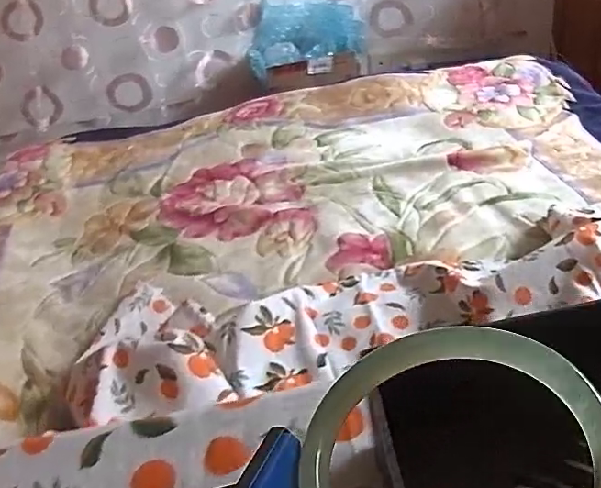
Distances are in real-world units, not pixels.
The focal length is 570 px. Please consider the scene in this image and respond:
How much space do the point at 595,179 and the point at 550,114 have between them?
0.29 m

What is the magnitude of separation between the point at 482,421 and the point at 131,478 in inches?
6.11

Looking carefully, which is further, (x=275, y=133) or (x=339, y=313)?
(x=275, y=133)

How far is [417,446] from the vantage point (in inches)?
8.06

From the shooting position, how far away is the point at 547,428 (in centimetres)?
20.1

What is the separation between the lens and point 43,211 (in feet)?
3.46

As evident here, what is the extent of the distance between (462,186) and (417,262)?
224 mm

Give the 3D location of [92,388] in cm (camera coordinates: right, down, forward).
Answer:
(-23.2, 14.6, 56.9)

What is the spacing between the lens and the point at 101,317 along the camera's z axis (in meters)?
0.77

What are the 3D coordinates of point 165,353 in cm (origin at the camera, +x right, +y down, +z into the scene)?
(-14.7, 11.1, 58.1)

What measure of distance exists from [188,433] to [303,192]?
74.6 cm

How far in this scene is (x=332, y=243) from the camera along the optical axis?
0.83 metres

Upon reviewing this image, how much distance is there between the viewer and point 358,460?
0.22 meters

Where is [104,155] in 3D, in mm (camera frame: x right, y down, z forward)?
(-451, -199, 1214)

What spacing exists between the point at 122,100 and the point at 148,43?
219 millimetres

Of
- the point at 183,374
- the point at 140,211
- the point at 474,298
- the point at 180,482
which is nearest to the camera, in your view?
the point at 180,482

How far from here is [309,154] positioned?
1085mm

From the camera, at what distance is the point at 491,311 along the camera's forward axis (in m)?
0.60

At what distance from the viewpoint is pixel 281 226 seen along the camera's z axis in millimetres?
891

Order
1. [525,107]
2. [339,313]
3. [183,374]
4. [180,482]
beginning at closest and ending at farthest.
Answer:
[180,482], [183,374], [339,313], [525,107]

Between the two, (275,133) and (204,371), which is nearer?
(204,371)

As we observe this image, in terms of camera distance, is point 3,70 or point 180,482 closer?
point 180,482

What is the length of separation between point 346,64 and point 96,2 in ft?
2.91
